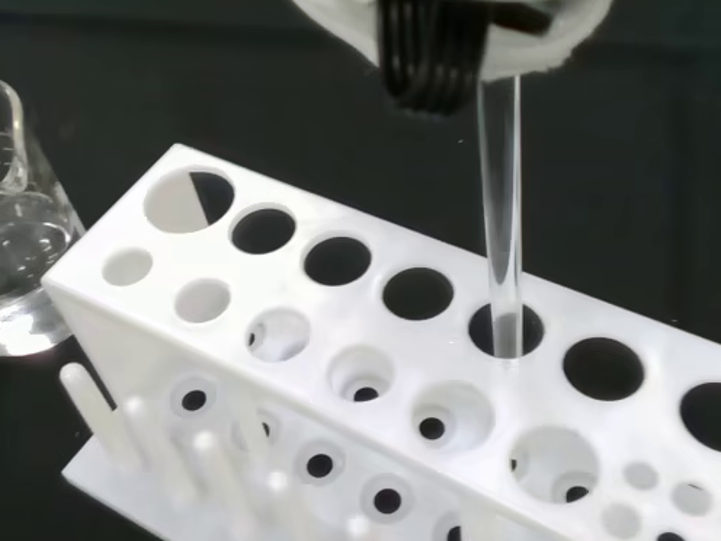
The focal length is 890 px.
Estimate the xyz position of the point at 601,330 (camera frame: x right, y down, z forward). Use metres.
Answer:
(0.068, 0.017, 0.252)

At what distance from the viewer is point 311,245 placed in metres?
0.284

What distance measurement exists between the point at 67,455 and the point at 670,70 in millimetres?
336

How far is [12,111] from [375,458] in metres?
0.184

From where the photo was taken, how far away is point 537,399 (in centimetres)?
23.9

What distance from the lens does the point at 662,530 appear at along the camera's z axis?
215 mm

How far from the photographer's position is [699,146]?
0.415 meters

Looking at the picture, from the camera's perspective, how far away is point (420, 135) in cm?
43.8

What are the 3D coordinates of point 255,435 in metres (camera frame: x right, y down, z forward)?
(-0.035, 0.054, 0.293)

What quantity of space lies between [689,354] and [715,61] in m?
0.259

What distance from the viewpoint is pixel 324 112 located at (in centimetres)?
45.6

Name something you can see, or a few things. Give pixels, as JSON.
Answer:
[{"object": "thin clear glass rod", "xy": [500, 221]}]

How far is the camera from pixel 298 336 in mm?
272

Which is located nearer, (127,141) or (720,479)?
(720,479)

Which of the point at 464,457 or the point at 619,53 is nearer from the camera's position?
the point at 464,457

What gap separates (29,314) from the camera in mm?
363

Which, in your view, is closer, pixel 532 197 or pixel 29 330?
pixel 29 330

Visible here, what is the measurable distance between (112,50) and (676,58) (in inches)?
12.06
